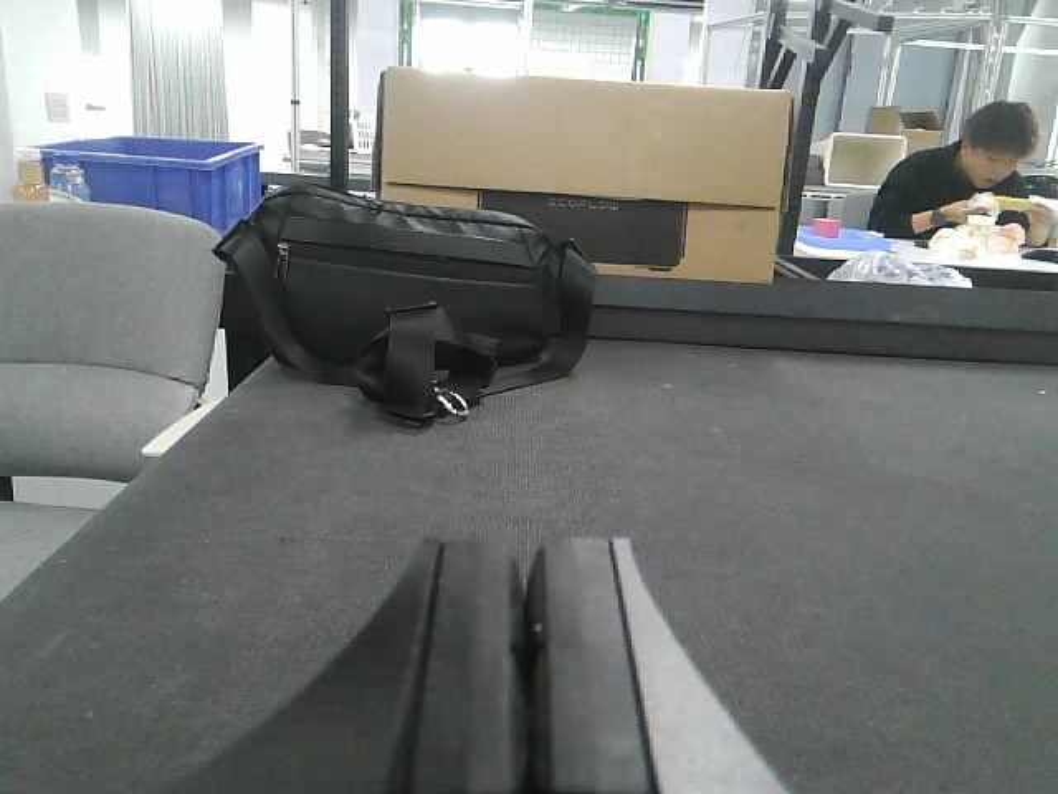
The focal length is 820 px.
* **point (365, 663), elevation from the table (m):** 0.19
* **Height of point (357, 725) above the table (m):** 0.19
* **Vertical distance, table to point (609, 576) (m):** 0.19
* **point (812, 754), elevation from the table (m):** 0.00
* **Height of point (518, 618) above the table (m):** 0.19
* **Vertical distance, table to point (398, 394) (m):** 0.03
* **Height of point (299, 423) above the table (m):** 0.00
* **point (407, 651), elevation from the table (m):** 0.19
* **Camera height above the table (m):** 0.24
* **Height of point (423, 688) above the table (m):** 0.19
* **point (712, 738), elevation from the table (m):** 0.19
